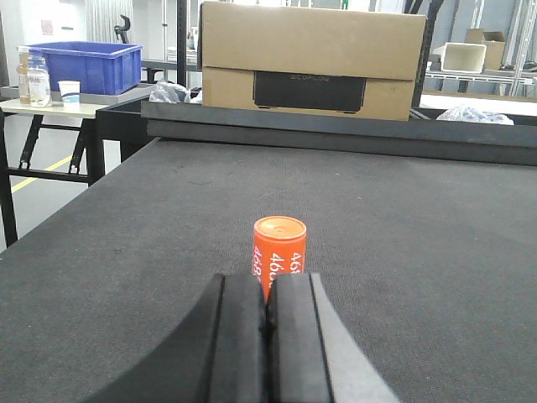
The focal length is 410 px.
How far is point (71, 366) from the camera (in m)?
0.301
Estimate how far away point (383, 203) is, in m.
0.639
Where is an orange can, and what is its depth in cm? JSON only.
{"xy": [280, 253], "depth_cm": 33.6}
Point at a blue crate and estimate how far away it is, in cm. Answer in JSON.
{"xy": [84, 65], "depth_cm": 142.9}
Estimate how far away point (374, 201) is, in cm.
64.4
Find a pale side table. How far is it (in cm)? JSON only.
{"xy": [54, 108], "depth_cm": 134.7}
